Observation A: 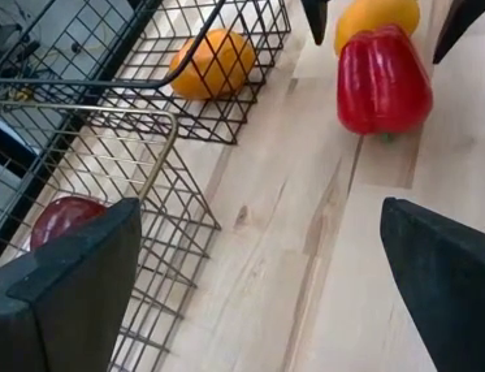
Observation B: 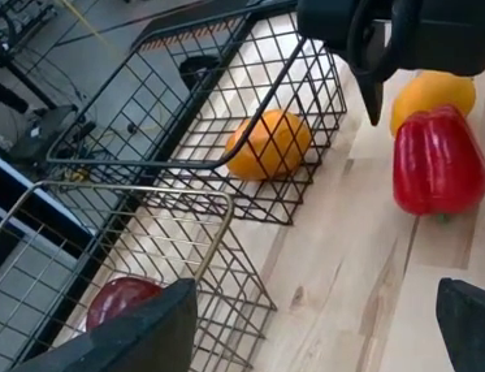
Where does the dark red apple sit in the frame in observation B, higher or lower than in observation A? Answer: Lower.
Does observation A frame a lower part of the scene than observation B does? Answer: Yes.
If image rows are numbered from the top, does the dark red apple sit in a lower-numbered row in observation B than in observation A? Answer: No.
